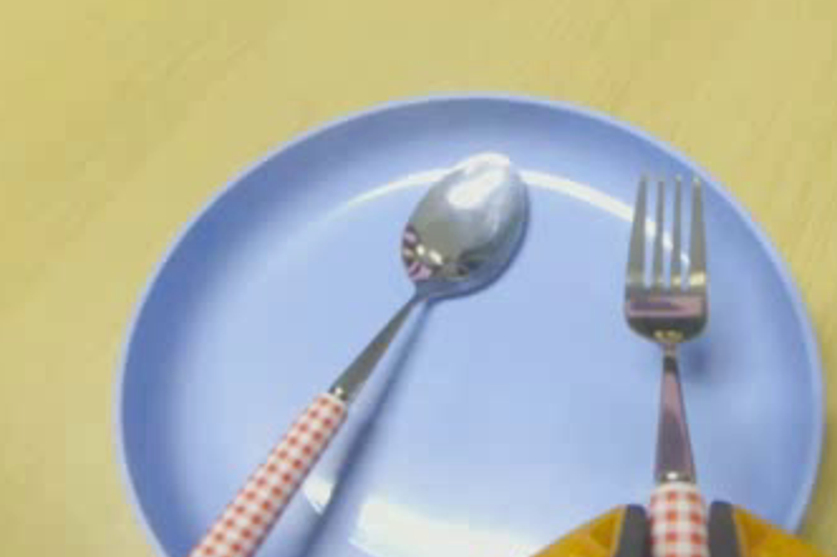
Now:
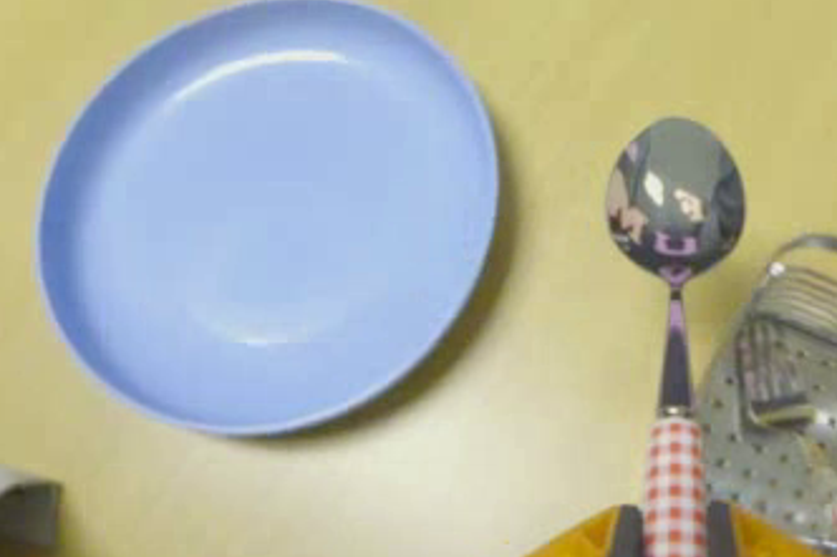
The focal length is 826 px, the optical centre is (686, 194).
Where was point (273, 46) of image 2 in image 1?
[437, 157]
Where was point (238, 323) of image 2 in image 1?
[455, 533]
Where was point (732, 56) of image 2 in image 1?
out of view
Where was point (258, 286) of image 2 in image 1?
[474, 479]
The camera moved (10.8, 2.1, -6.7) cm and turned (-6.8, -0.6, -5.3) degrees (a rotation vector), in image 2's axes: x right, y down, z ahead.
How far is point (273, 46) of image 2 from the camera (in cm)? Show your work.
In image 1: (437, 157)
Lens distortion: too large to triangulate
Depth ≈ 34.8 cm
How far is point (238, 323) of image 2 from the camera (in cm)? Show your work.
In image 1: (455, 533)
Lens distortion: too large to triangulate
Depth ≈ 30.0 cm
